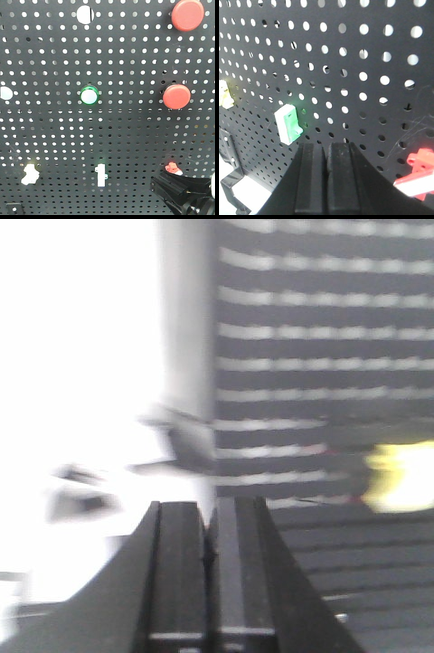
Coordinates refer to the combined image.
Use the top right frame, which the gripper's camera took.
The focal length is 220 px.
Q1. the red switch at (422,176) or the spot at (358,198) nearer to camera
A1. spot at (358,198)

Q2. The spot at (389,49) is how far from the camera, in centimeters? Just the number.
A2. 14.5

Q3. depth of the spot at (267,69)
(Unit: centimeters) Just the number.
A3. 23.0

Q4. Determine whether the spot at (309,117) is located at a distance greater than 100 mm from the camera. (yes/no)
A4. yes

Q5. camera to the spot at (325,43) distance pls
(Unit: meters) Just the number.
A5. 0.169

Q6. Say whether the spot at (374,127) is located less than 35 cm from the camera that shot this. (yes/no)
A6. yes

